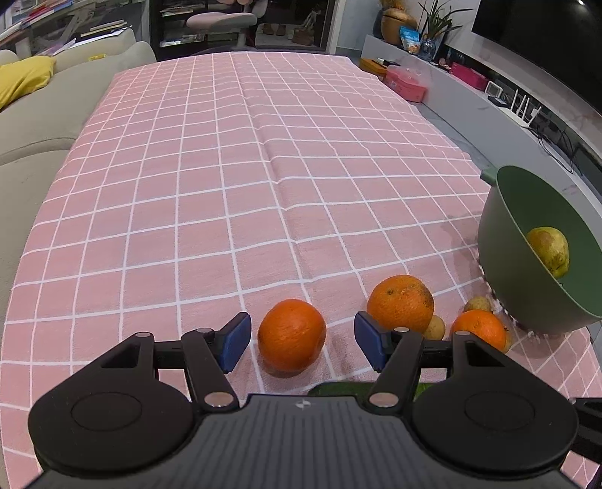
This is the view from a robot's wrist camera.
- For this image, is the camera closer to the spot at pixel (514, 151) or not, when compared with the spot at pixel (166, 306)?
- no
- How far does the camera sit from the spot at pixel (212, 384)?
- The depth of the spot at pixel (212, 384) is 6.7 cm.
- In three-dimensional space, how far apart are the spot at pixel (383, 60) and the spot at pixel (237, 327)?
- The distance from the spot at pixel (383, 60) to the spot at pixel (237, 327) is 240.8 cm.
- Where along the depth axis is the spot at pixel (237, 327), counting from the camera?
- The distance from the camera to the spot at pixel (237, 327) is 12.2 cm.
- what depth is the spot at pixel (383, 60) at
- The distance between the camera and the spot at pixel (383, 60) comes out to 181.6 cm.
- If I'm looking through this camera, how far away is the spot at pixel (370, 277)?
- The spot at pixel (370, 277) appears at a camera distance of 22.6 cm.
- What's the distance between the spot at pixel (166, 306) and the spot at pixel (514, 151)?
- The vector from the spot at pixel (166, 306) to the spot at pixel (514, 151) has a length of 167.6 cm.
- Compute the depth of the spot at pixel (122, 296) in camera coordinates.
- The camera is separated from the spot at pixel (122, 296) by 18.4 cm.
